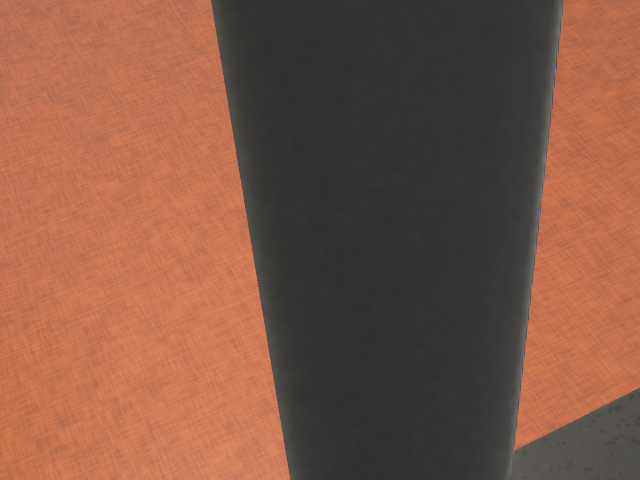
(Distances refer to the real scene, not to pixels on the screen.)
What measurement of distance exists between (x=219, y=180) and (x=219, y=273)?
0.232 metres

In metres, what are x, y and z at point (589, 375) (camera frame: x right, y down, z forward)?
(0.455, 0.229, 1.574)

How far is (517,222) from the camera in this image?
234 millimetres

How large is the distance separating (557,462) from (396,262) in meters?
0.517

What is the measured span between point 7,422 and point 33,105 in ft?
2.492

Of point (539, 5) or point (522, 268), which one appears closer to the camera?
point (539, 5)

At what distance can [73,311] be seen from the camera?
5.449 ft

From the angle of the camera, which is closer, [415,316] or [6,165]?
[415,316]

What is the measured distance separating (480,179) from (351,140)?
0.033m

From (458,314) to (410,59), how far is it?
80 millimetres

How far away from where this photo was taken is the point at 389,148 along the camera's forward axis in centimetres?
20.2

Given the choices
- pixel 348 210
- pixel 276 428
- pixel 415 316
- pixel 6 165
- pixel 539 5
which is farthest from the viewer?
pixel 6 165

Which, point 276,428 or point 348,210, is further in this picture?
point 276,428

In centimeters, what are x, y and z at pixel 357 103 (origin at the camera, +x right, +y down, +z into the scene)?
(0.8, -2.9, 19.5)

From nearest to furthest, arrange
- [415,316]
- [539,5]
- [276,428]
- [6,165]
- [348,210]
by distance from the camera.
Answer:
[539,5] < [348,210] < [415,316] < [276,428] < [6,165]

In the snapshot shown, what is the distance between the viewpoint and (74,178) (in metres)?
1.862

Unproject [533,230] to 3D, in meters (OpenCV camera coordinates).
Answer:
(0.058, -0.003, 0.251)

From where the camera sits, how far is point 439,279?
230 mm

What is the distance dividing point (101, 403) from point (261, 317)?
1.016 ft

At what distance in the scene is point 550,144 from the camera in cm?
191.6

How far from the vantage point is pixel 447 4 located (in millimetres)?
181

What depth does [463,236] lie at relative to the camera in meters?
0.223

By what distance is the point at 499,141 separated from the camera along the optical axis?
0.687ft
